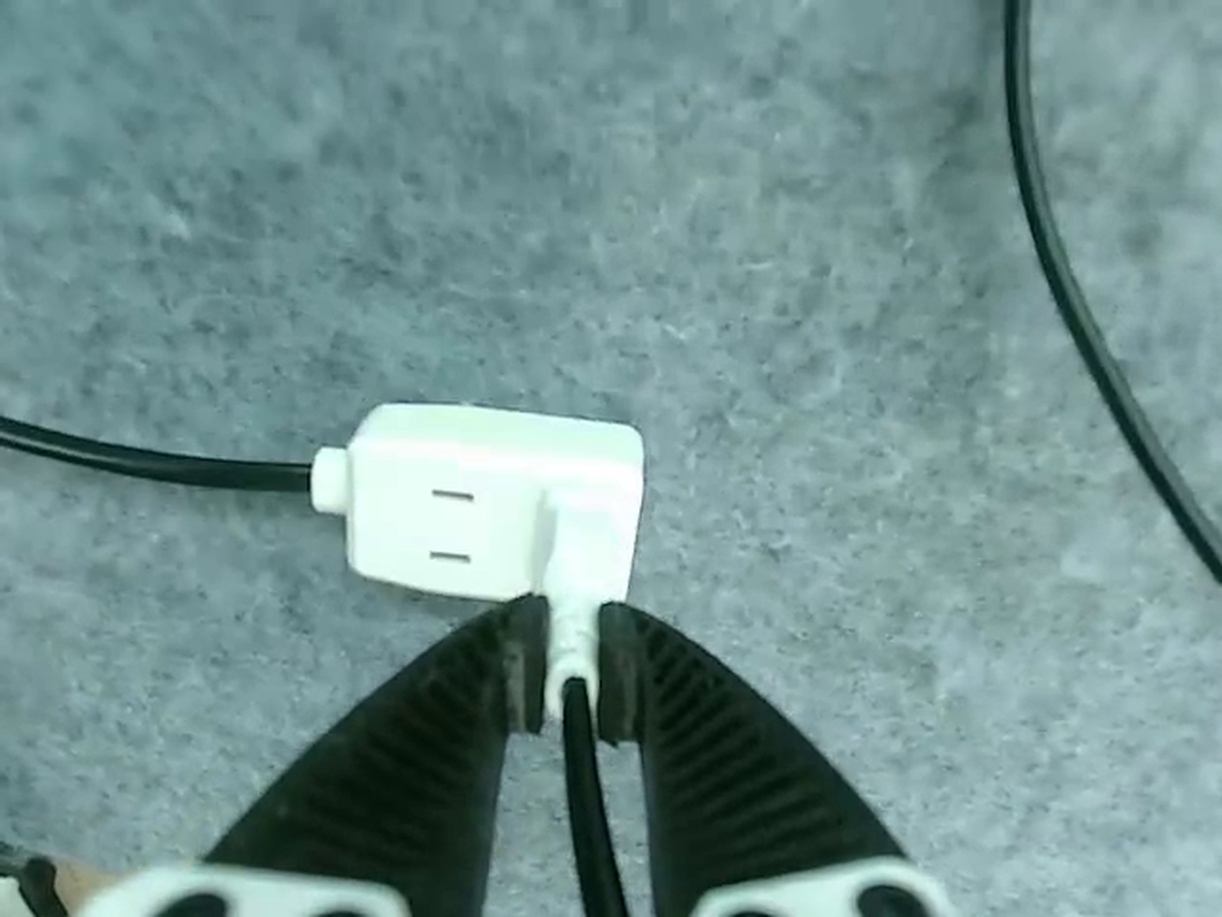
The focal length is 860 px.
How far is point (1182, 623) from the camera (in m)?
0.17
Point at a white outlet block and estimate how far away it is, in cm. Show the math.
Location: (476, 505)
Endpoints: (312, 485), (638, 519)
Span in the image = √((638 - 312)² + (519 - 485)²) = 328 px
True span ≈ 5.6 cm
Depth = focal length · true span / span in the image = 860 · 5.6 / 328 = 14.7 cm
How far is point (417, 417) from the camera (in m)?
0.14
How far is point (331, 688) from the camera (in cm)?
17.9
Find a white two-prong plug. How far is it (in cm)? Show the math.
Location: (589, 533)
Endpoints: (375, 409), (625, 599)
Span in the image = √((625 - 375)² + (599 - 409)²) = 314 px
True span ≈ 5.2 cm
Depth = focal length · true span / span in the image = 860 · 5.2 / 314 = 14.2 cm
